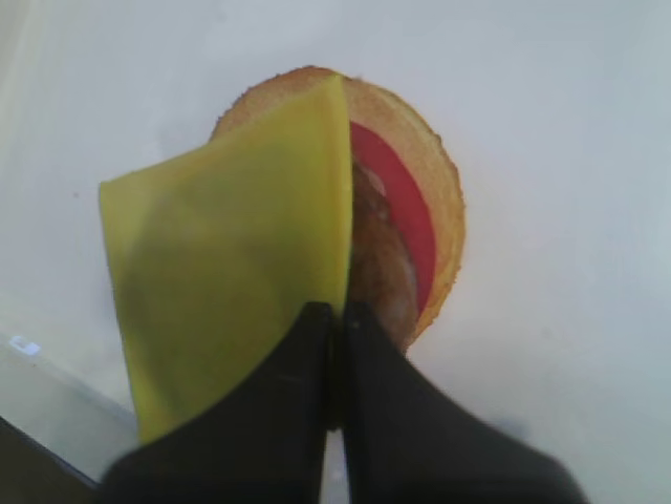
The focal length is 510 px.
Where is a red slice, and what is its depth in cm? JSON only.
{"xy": [411, 215], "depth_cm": 14.4}
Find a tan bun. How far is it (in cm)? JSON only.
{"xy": [375, 107], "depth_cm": 15.5}
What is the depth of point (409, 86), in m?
0.173
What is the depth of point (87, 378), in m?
0.210
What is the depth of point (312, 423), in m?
0.071
